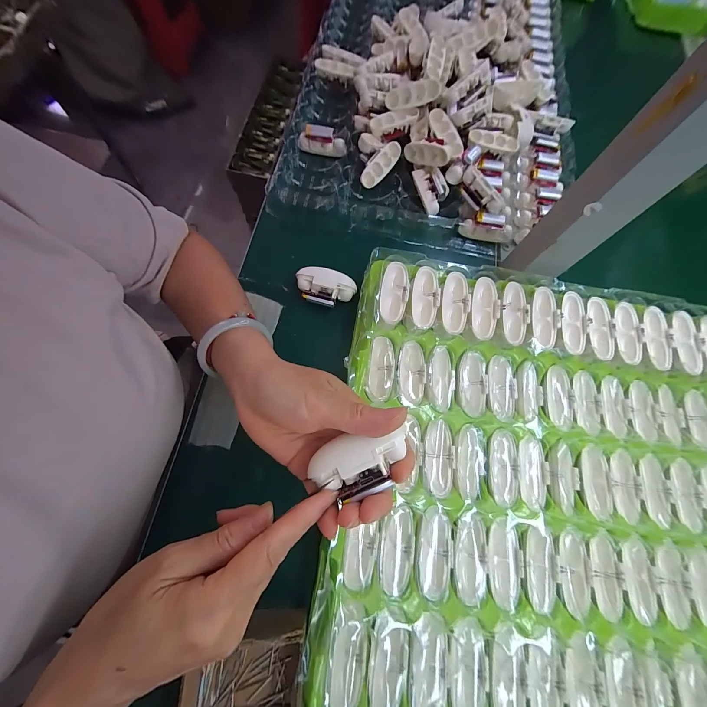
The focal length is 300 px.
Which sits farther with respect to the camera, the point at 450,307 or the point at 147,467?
the point at 450,307

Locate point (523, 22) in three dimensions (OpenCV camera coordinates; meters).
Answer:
(0.272, -0.531, 0.477)

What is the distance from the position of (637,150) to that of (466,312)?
156 mm

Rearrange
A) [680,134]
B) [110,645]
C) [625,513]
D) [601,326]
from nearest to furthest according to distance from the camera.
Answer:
[110,645] → [680,134] → [625,513] → [601,326]

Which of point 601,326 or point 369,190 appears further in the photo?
point 369,190

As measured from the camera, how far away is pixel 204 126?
1407 millimetres

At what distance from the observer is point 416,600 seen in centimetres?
23.1

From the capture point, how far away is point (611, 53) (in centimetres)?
63.6

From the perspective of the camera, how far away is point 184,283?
0.271m

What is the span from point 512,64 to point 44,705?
767mm

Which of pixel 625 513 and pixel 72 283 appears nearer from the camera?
pixel 72 283

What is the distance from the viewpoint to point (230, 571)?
0.150m

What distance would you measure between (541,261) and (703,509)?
279 mm

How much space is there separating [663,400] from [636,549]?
6.07 inches

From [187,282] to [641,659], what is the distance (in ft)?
1.599

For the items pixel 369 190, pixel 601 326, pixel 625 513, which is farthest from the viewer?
pixel 369 190

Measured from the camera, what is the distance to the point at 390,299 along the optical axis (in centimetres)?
29.6

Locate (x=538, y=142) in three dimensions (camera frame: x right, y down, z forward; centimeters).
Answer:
(25.7, -29.2, 41.3)

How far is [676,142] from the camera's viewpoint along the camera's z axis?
183mm

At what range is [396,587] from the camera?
238mm

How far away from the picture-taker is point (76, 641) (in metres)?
0.142

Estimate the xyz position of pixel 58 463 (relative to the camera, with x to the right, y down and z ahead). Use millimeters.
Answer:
(-171, 63, 172)
